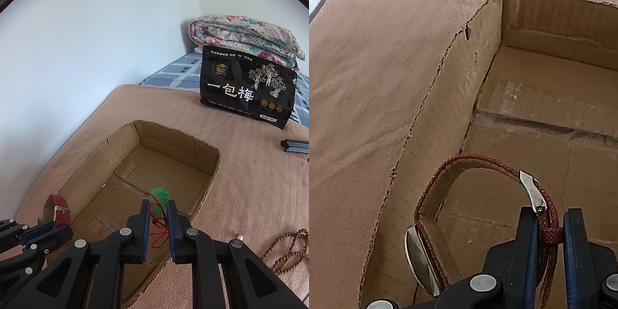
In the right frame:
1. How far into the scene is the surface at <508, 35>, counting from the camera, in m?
From the viewpoint of this photo, the surface at <508, 35> is 0.276 m away.
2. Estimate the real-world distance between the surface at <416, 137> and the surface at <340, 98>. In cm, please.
The actual distance between the surface at <416, 137> and the surface at <340, 98> is close to 12.7 cm.
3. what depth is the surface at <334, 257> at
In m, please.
The camera sees the surface at <334, 257> at a depth of 0.204 m.
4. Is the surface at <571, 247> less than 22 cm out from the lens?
yes
